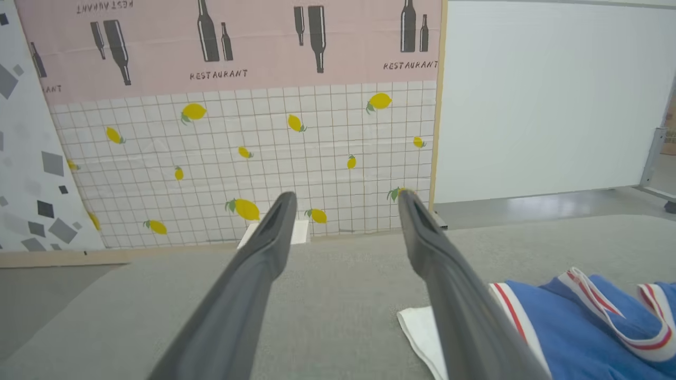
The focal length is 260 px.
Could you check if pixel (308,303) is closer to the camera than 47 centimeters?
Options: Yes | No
Yes
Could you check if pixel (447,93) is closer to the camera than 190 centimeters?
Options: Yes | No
Yes
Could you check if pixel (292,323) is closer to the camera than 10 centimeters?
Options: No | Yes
No
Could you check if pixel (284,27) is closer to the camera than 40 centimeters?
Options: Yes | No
No
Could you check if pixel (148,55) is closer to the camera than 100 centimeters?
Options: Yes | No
Yes
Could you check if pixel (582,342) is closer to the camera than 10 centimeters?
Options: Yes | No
No
